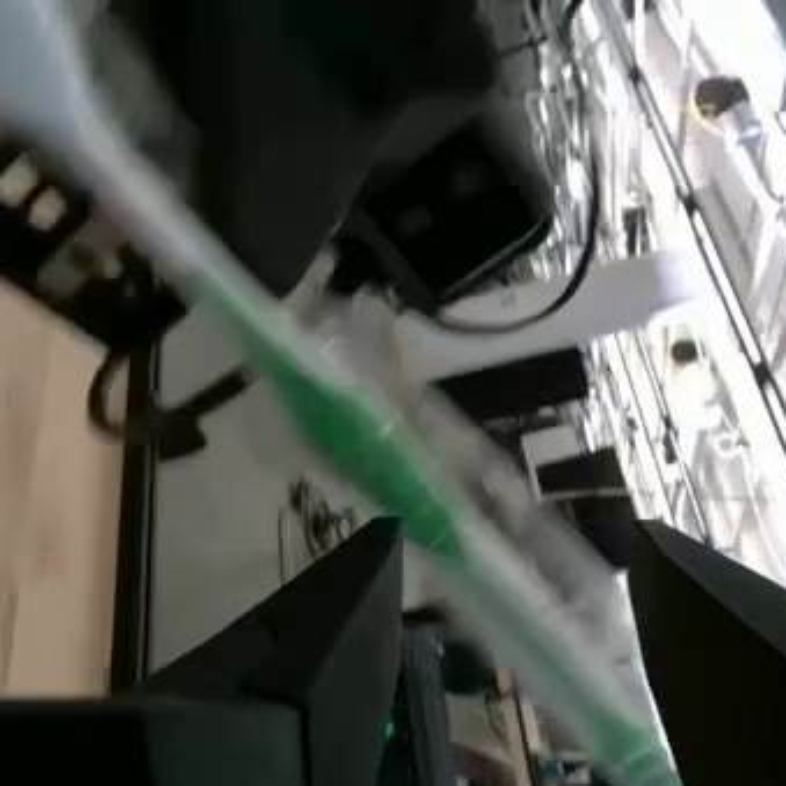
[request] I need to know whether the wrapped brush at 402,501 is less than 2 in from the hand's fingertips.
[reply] yes
